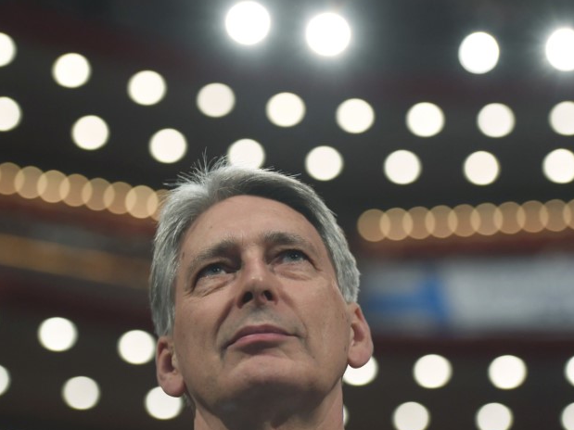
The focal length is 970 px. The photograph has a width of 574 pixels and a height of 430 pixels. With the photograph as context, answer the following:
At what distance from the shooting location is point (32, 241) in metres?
14.9

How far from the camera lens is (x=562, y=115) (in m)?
15.2

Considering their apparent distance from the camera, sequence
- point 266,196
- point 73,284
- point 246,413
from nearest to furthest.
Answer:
point 246,413 < point 266,196 < point 73,284

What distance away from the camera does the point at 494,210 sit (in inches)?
654

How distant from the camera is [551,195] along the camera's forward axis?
1646 centimetres

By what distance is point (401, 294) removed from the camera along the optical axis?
16254mm

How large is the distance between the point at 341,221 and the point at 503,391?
403 cm

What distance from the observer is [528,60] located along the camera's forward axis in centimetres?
1445

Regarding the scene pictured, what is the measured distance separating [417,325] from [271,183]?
13.5 m

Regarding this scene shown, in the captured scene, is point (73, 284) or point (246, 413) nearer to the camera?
point (246, 413)

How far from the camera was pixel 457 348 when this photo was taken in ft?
52.3

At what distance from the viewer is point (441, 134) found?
15.8 m

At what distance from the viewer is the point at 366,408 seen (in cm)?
1699

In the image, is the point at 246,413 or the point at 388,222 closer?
the point at 246,413

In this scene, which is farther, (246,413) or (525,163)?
(525,163)

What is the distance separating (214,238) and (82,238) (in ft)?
42.9

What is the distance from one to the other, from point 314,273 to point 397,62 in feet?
42.1

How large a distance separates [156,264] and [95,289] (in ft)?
41.3

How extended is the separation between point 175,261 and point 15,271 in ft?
40.6

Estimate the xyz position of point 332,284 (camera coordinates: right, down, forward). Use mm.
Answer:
(122, 186, 2605)

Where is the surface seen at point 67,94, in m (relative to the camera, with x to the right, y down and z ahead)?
(-3.32, -1.83, 14.66)

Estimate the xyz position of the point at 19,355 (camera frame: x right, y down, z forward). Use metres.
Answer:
(-4.31, 2.26, 15.56)

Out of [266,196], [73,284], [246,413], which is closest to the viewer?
[246,413]
